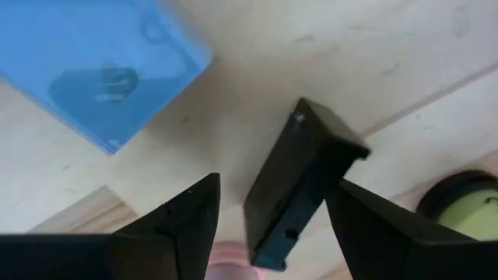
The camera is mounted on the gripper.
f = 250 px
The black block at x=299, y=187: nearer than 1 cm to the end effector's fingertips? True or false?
False.
